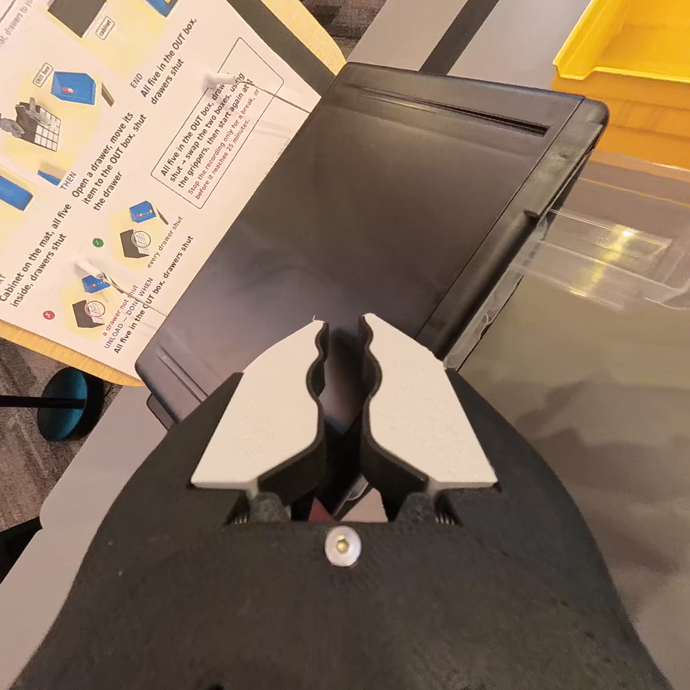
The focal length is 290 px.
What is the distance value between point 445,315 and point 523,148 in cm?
8.9

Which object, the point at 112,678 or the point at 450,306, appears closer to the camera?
the point at 112,678

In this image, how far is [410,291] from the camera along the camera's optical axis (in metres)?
0.140

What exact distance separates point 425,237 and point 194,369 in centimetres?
15.1

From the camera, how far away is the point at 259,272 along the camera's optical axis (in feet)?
0.574

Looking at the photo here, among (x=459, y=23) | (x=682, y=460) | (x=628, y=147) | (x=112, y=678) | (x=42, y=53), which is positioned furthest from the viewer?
(x=459, y=23)

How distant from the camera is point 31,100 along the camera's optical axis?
0.190 m

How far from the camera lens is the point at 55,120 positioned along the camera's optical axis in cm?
19.6

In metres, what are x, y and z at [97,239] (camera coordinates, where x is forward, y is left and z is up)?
(0.215, 0.183, 0.078)

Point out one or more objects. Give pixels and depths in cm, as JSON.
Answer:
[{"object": "open drawer", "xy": [605, 257], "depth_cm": 16.3}, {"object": "grey table", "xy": [560, 410], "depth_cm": 28.9}, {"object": "yellow bin", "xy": [627, 48], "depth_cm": 34.7}, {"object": "instruction sheet", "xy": [123, 157], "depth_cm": 21.1}]

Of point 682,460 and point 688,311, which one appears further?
point 688,311

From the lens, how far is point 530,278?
0.325 m

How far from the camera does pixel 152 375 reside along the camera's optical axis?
0.609 ft

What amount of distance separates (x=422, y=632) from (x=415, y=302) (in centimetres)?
11.7

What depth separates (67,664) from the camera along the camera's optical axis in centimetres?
3.8

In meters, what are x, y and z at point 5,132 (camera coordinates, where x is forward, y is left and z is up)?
(0.188, 0.221, 0.138)

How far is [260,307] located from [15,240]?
0.186 metres

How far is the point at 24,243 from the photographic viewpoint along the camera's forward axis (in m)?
0.201
